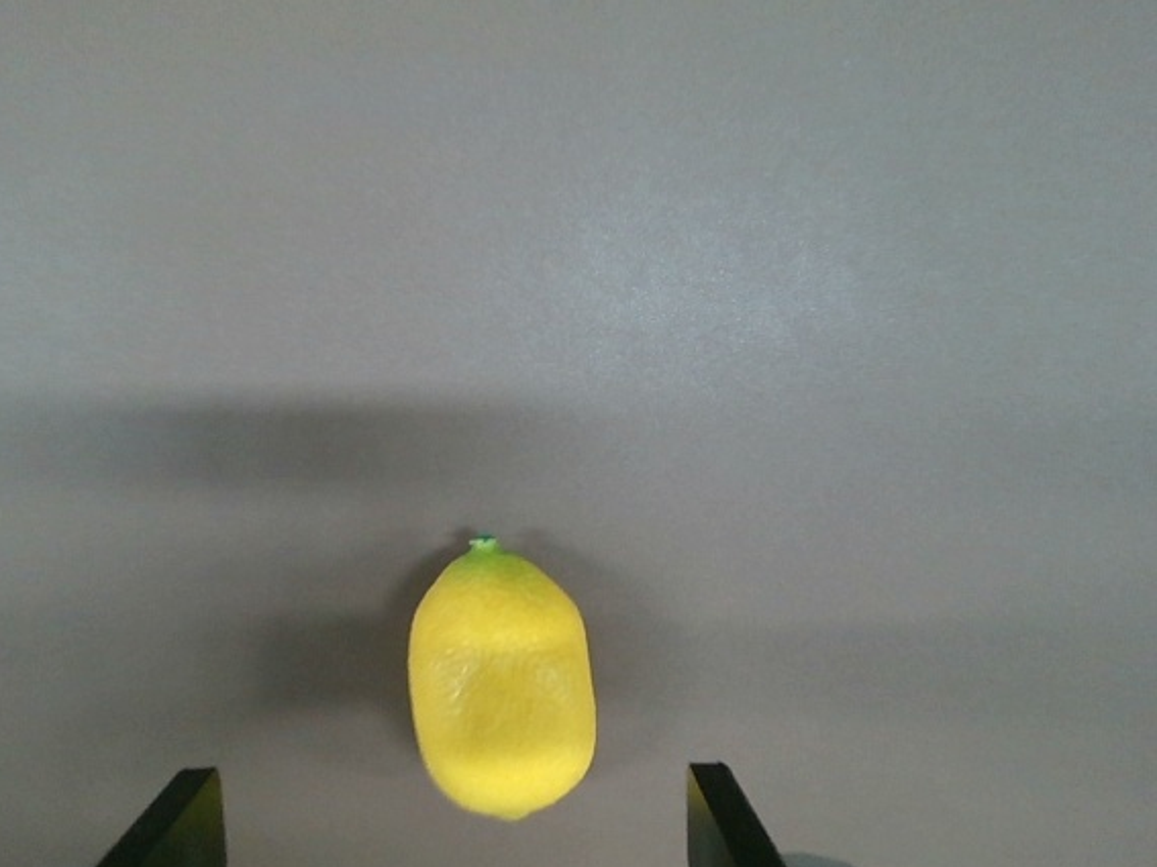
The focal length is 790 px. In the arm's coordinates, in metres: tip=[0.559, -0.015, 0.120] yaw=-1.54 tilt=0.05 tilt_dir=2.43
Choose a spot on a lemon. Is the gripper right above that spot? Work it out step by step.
Lemon: pixel (500, 684)
Going straight down, the gripper lands at: (478, 649)
Gap right in the image ≈ 0.007 m
Gap up in the image ≈ -0.010 m
Image right, in the arm's axes = (cos(yaw), sin(yaw)) = (cos(-1.54), sin(-1.54)) = (0.031, -1.000)
Image up, in the arm's axes = (-sin(yaw), cos(yaw)) = (1.000, 0.031)
Move = gap right × image right + gap up × image up = 0.007 × (0.031, -1.000) + (-0.010) × (1.000, 0.031) = (-0.010, -0.007) m
Goal = tip + move = (0.559, -0.015) + (-0.010, -0.007) = (0.549, -0.022) m
Length of the move = √((-0.010)² + (-0.007)²) = 0.012 m
Lined up (within 0.02 m)? 0.012 < 0.02, so yes
